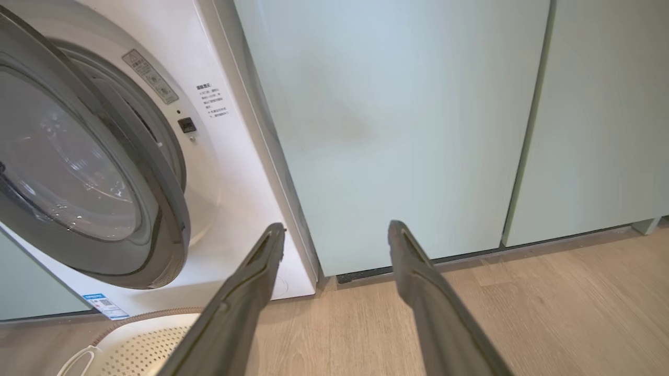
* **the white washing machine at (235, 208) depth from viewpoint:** 18.8 inches
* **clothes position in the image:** not in view
